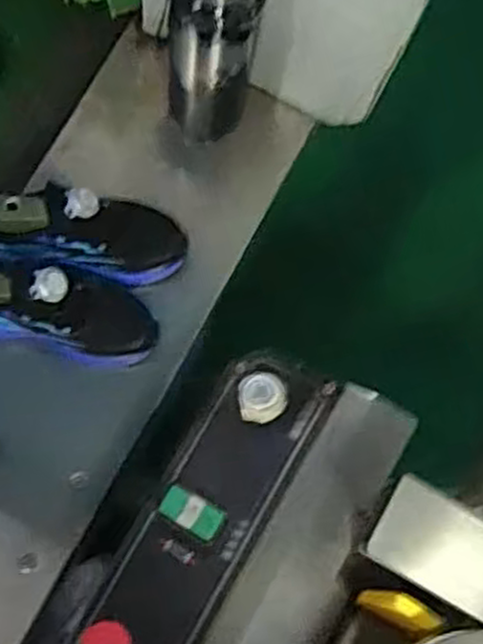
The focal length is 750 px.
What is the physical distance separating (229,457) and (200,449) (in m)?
0.025

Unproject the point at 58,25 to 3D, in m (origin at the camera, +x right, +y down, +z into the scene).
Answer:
(-0.211, -0.337, 0.870)

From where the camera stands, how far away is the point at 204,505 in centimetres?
57.9

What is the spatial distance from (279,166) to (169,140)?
137 millimetres

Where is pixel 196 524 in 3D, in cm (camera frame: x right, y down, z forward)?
(-3.5, 15.8, 57.5)

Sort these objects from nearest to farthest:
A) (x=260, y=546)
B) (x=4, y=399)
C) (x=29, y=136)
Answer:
(x=260, y=546), (x=4, y=399), (x=29, y=136)

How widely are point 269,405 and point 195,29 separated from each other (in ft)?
1.084

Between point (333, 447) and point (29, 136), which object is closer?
point (333, 447)

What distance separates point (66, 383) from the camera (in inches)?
30.85

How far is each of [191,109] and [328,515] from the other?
1.431ft

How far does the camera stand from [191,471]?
605mm

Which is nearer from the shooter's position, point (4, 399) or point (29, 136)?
point (4, 399)

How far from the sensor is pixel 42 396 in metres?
0.781

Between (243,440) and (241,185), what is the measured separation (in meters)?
0.417

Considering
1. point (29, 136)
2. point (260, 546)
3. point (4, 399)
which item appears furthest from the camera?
point (29, 136)

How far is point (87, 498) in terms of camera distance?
0.722 metres

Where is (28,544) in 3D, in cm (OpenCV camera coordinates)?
(-20.9, 21.8, 71.1)

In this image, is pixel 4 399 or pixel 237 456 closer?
pixel 237 456

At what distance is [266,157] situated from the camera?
35.98 inches

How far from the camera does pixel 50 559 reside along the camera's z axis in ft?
2.349

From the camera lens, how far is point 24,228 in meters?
0.702

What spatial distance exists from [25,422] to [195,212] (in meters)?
0.351

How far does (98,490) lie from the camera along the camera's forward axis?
0.725 m
